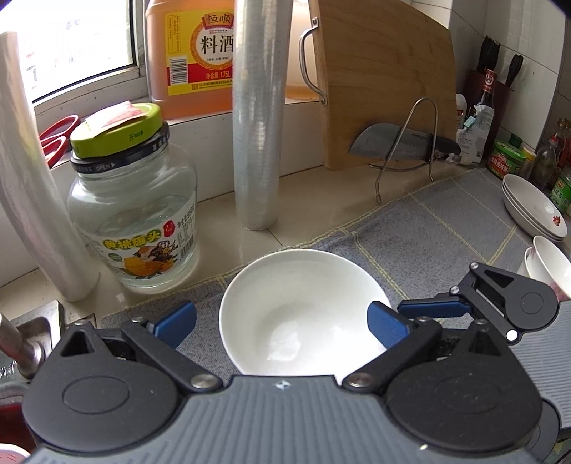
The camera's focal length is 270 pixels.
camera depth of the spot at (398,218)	12.8 inches.
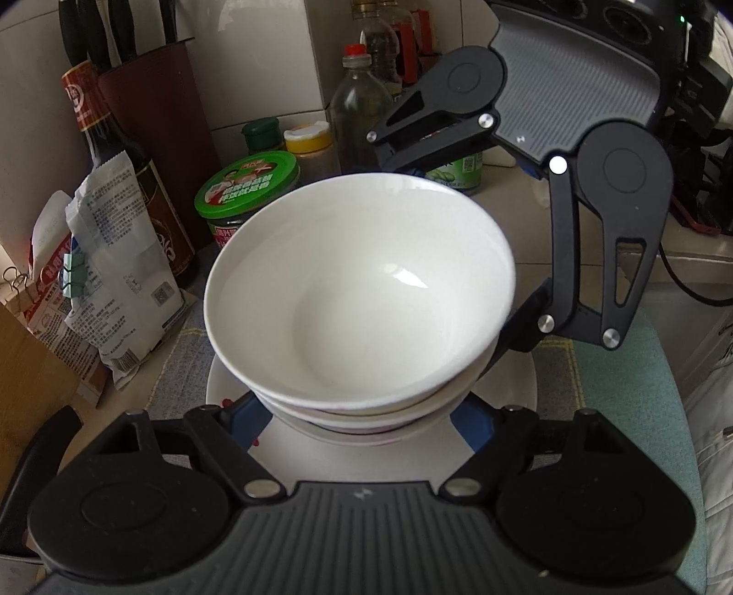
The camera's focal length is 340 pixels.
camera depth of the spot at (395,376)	5.1 inches.
